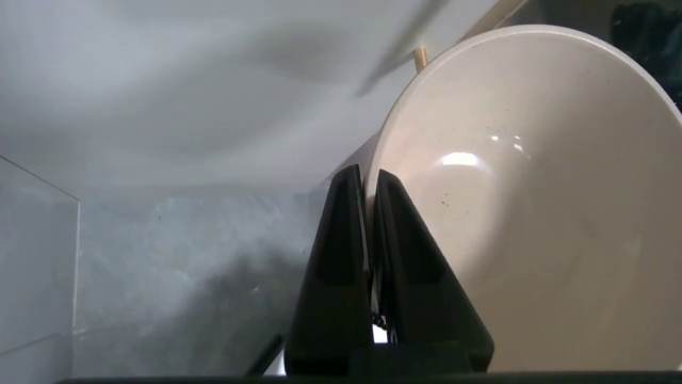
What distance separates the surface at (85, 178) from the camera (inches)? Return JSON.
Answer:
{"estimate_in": 18.5}
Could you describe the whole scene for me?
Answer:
A black two-fingered gripper reaches up from the bottom of the view, with its fingertips at the rim of a glossy cream bowl. The bowl fills much of the right side, with bright reflections on its inner surface. Behind it are a smooth pale surface and a grey tiled area with thin lines, with soft shadows across them.
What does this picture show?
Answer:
It shows a black gripper with its two fingers at the edge of a shiny, cream-coloured bowl, against a pale and grey background.
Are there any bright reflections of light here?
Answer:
Yes, there are bright spots of light on the curved, glossy surface.
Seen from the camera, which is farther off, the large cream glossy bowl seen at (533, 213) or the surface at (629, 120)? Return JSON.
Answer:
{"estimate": "large cream glossy bowl seen at (533, 213)"}
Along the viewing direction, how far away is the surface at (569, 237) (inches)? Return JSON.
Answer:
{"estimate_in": 6.7}
